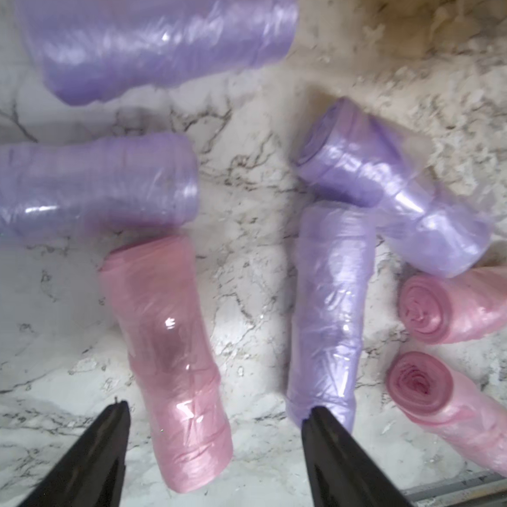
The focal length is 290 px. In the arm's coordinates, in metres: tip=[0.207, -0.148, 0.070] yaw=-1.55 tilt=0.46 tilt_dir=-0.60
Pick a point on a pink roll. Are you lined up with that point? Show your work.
Pink roll: pixel (147, 274)
Where the gripper would land: (192, 369)
Offset right in the image: about -0.018 m
Offset up in the image: about 0.040 m
Image right, in the arm's axes = (cos(yaw), sin(yaw)) = (cos(-1.55), sin(-1.55)) = (0.021, -1.000)
Image up, in the arm's axes = (-sin(yaw), cos(yaw)) = (1.000, 0.021)
Move = offset right * image right + offset up * image up = -0.018 * (0.021, -1.000) + 0.040 * (1.000, 0.021) = (0.040, 0.019) m
New position = tip + move = (0.207, -0.148) + (0.040, 0.019) = (0.247, -0.129) m
Length of the move = sqrt(0.040^2 + 0.019^2) = 0.044 m
Lined up (within 0.02 m)? 0.044 >= 0.02, so no
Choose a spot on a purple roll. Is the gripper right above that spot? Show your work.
Purple roll: pixel (109, 40)
Where the gripper would land: (192, 369)
Offset right in the image: about -0.030 m
Offset up in the image: about 0.119 m
Image right, in the arm's axes = (cos(yaw), sin(yaw)) = (cos(-1.55), sin(-1.55)) = (0.021, -1.000)
Image up, in the arm's axes = (-sin(yaw), cos(yaw)) = (1.000, 0.021)
Move = offset right * image right + offset up * image up = -0.030 * (0.021, -1.000) + 0.119 * (1.000, 0.021) = (0.118, 0.032) m
New position = tip + move = (0.207, -0.148) + (0.118, 0.032) = (0.325, -0.116) m
Length of the move = sqrt(0.118^2 + 0.032^2) = 0.122 m
Lined up (within 0.02 m)? 0.122 >= 0.02, so no
